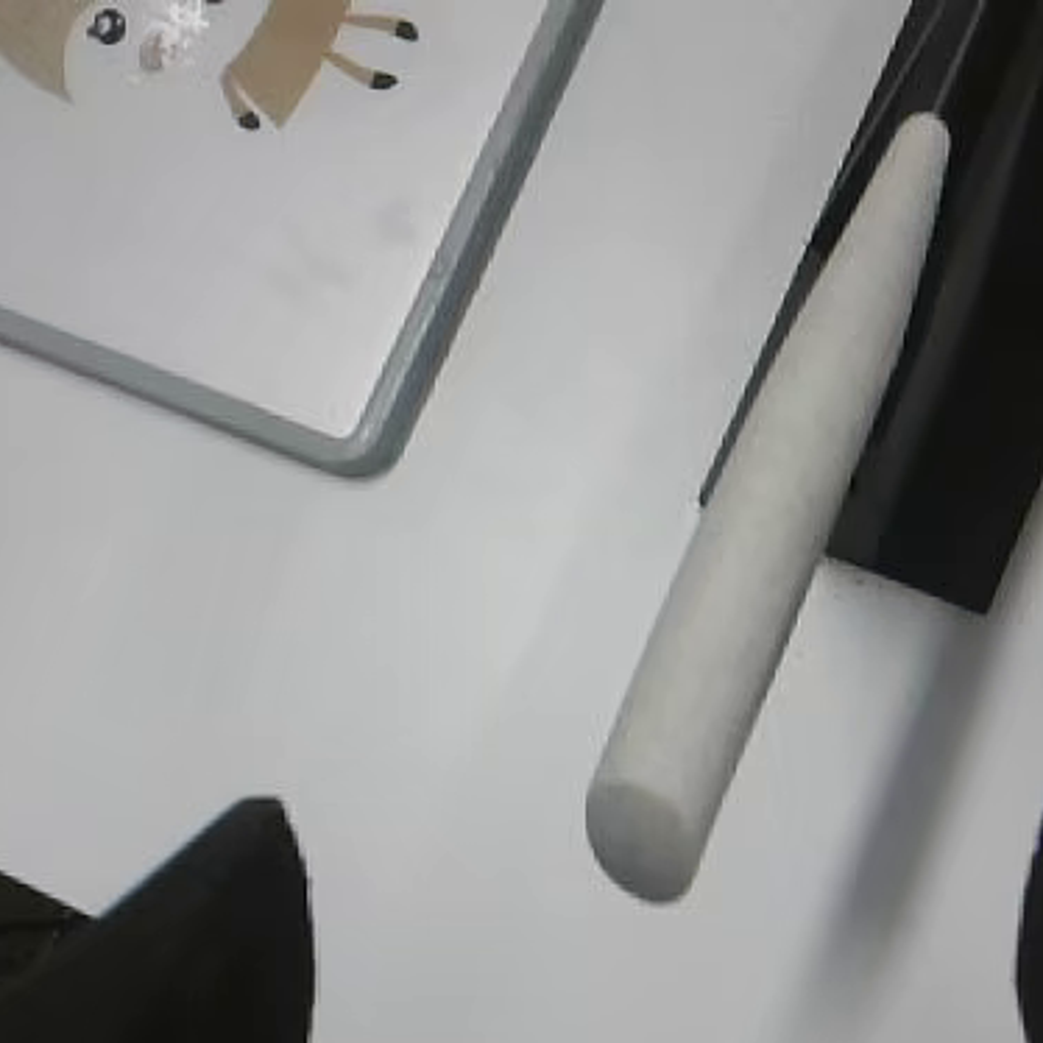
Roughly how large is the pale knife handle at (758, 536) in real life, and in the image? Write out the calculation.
Actual size ~ 12.8 cm
Edges: (621, 882), (927, 115)
Size in the image = sqrt((927 - 621)**2 + (882 - 115)**2) = 826 px
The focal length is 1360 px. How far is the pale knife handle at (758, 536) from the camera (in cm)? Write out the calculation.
Depth = focal length * actual size / size in the image = 1360 * 12.8 / 826 = 21.1 cm
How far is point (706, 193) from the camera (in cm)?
36.5
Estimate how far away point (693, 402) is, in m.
0.356
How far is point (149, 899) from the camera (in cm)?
9.5
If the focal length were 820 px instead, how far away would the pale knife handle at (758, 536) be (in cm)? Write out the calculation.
Depth = focal length * actual size / size in the image = 820 * 12.8 / 826 = 12.7 cm
